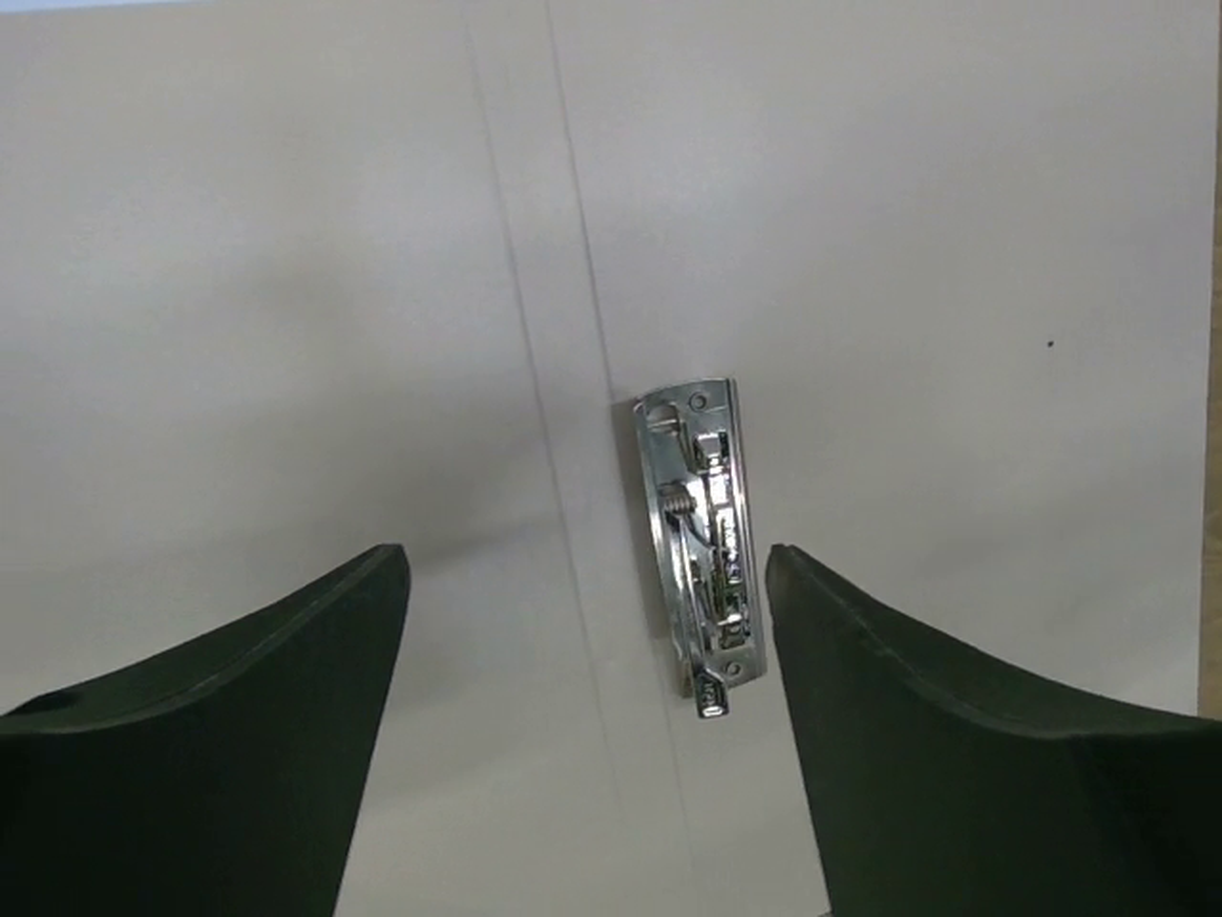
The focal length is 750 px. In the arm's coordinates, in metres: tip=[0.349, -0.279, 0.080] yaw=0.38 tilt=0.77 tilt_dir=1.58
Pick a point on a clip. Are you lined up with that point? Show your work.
Clip: pixel (699, 545)
Spot straight below the gripper: (518, 499)
Offset right in the picture ≈ 0.053 m
Offset up in the picture ≈ -0.017 m
Picture right, in the arm's axes = (cos(yaw), sin(yaw)) = (cos(0.38), sin(0.38)) = (0.929, 0.371)
Picture up, in the arm's axes = (-sin(yaw), cos(yaw)) = (-0.371, 0.929)
Move = offset right · picture right + offset up · picture up = 0.053 · (0.929, 0.371) + (-0.017) · (-0.371, 0.929) = (0.056, 0.004) m
New position = tip + move = (0.349, -0.279) + (0.056, 0.004) = (0.405, -0.275) m
Distance to move = √(0.056² + 0.004²) = 0.056 m
Lined up (within 0.02 m)? 0.056 ≥ 0.02, so no
